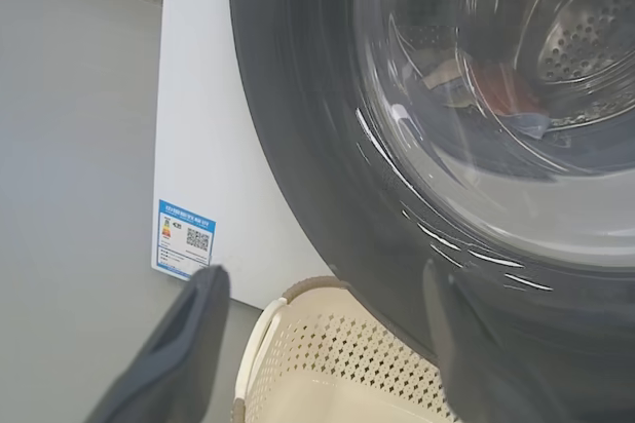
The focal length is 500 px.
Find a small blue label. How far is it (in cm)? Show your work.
Location: (183, 245)
Edge pixels: (157, 236), (212, 245)
Size in the image = √((212 − 157)² + (245 − 236)²) = 56 px
True size ≈ 6.6 cm
Distance from the camera = focal length × true size / size in the image = 500 × 6.6 / 56 = 58.9 cm
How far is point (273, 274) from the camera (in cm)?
55.3
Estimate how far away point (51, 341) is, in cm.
50.5
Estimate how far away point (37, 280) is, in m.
0.554
